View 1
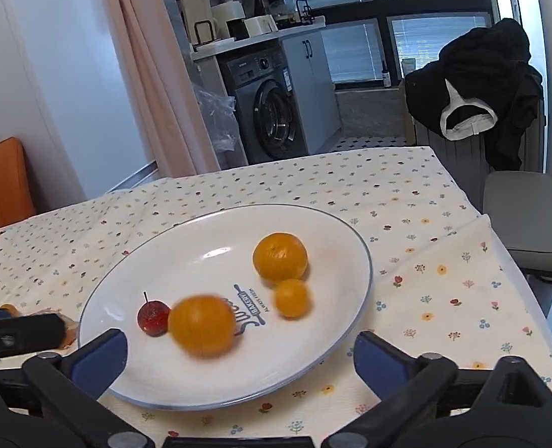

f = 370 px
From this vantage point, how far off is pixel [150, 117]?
The camera is 1.213 metres from pixel [150, 117].
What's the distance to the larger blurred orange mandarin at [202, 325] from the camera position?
0.215 metres from the camera.
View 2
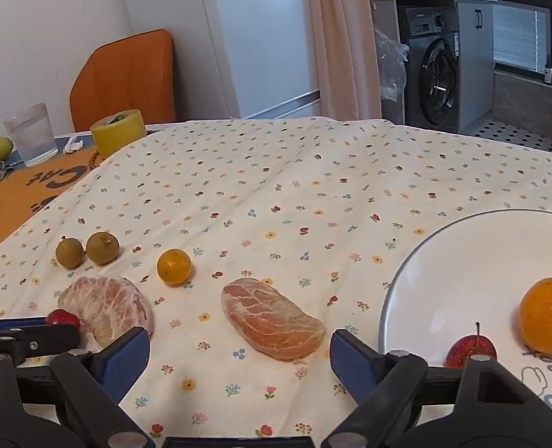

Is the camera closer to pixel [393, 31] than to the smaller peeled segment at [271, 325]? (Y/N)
N.
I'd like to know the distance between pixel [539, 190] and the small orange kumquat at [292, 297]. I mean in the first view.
I get 0.962 metres.
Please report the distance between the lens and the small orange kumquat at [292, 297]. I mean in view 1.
About 0.239 metres.
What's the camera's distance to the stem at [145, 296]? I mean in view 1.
Somewhere near 0.281 metres.
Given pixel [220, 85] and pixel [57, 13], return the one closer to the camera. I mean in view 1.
Pixel [57, 13] is closer.
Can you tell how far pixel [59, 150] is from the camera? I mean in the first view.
0.960 metres.
